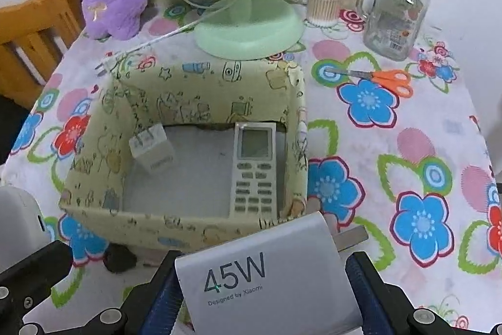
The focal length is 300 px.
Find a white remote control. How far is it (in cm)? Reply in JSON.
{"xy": [254, 166], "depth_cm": 28.9}
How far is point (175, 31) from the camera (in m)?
0.433
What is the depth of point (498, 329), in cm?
6.1
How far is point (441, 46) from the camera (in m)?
0.422
